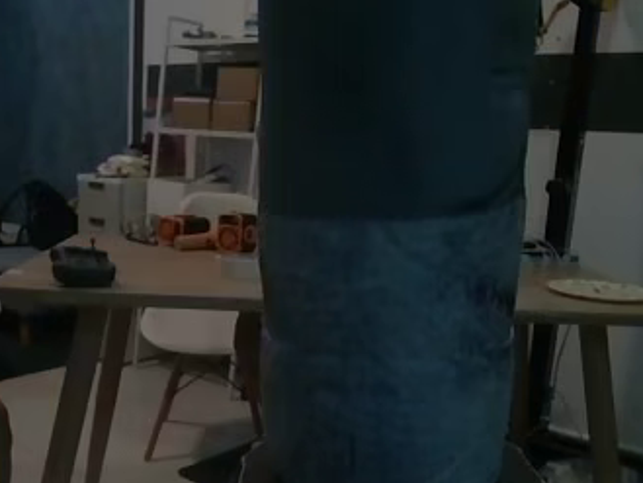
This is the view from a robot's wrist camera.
Query: Find the distance between the point at column 204, row 243 and the camera. Report lengths in meters.
Result: 1.57 m
Query: Depth reading at the point at column 96, row 329, in meters?
Result: 1.22 m
Query: camera to the point at column 612, row 456 distance pls
Report lengths in meters.
Result: 1.24 m
